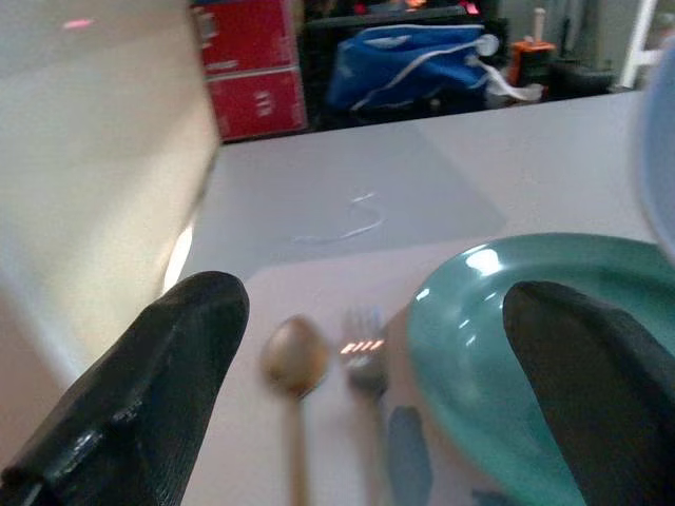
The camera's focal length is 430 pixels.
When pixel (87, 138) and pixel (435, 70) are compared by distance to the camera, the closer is pixel (87, 138).
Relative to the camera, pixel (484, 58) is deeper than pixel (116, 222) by 68.7 cm.
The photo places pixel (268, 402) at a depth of 25.6 cm.
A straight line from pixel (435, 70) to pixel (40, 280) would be 71.2 cm long.
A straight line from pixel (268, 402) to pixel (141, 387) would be 20.9 cm long.
